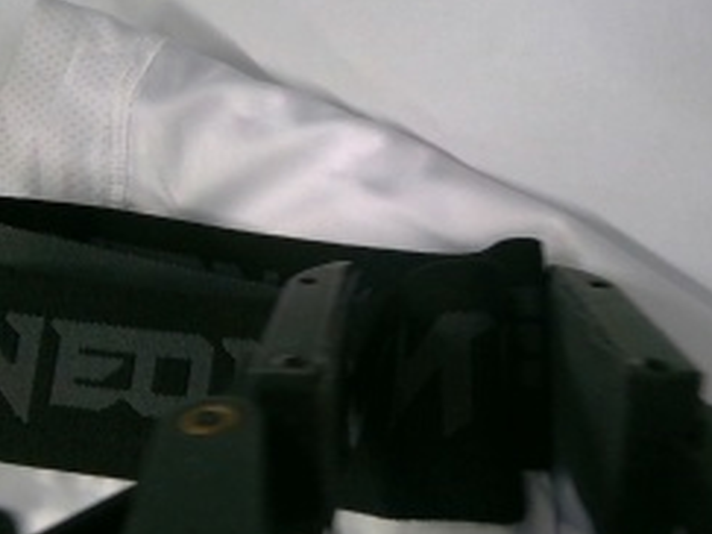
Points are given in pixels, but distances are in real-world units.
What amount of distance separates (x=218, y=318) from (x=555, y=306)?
5.6 cm

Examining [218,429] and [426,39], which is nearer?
[218,429]

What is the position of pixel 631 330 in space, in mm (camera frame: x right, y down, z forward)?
(33, 8, 75)

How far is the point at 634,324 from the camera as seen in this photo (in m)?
0.076

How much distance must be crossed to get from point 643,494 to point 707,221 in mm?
55

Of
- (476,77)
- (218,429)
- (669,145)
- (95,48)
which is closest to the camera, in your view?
(218,429)

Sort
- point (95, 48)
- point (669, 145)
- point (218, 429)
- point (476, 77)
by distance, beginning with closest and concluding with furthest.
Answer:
point (218, 429)
point (669, 145)
point (476, 77)
point (95, 48)

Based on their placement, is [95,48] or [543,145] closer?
[543,145]

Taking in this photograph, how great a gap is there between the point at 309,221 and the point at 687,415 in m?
0.093

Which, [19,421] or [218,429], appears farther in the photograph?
[19,421]

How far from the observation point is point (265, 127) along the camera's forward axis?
0.500 feet

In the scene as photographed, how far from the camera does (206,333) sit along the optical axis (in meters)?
0.110

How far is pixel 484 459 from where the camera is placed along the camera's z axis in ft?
0.293

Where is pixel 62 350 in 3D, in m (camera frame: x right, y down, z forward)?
(-0.050, 0.014, 0.110)

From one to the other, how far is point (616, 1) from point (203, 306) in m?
0.097

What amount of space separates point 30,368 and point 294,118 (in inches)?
3.08

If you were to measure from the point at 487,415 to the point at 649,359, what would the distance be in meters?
0.028

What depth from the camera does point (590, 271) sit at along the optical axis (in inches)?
4.22

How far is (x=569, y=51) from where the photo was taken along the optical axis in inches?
4.90

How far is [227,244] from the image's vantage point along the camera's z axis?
5.63 inches

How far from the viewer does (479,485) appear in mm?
89

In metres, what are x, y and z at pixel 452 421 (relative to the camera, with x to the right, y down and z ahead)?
(0.014, 0.022, 0.090)

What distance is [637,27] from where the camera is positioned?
0.386 feet
